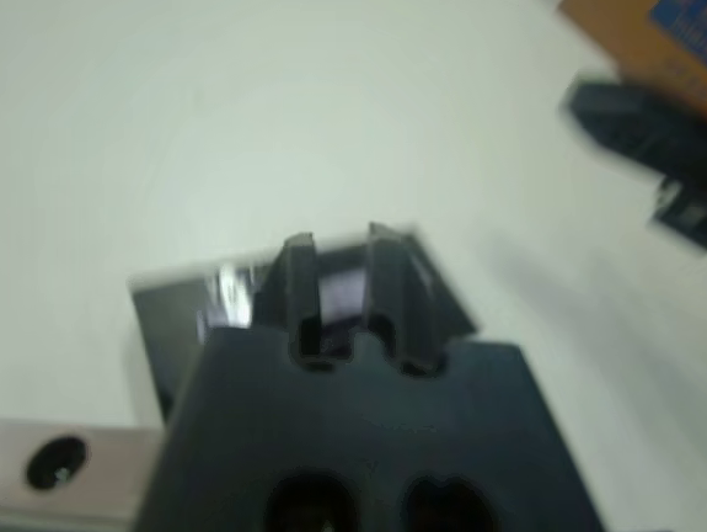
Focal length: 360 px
From where this photo was taken, how far away is point (397, 216), in inches? No need to be exact. Use a full sentence.
In this image, the depth of point (397, 216) is roughly 9 in.
Depth of point (381, 28) from the viewer, in inches? No need to be exact. Use a full sentence.
In camera coordinates, point (381, 28) has a depth of 15 in.
How far off is the orange carton from whoever took this picture, in inches? No need to be exact. Use a full sentence.
The orange carton sits 41 in from the camera.
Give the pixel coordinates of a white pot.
I don't see the white pot anywhere in the frame.
